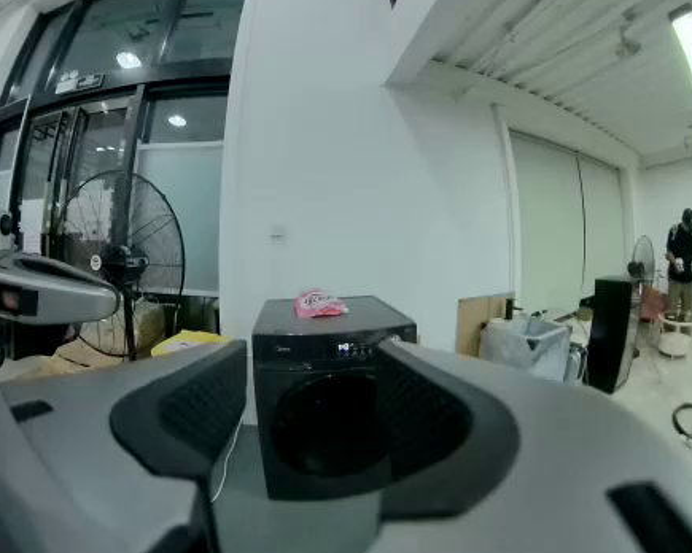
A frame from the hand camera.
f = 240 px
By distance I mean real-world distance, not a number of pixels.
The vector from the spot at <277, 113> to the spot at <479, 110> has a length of 181 cm.
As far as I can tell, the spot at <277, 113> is 134 cm from the camera.
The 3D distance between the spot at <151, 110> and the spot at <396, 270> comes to 256 cm.
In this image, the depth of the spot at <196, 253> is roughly 161 cm.
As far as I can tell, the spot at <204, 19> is 129 cm from the camera.
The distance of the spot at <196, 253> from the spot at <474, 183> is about 231 cm.
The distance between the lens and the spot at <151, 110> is 139 cm.
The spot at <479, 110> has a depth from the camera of 175 cm.
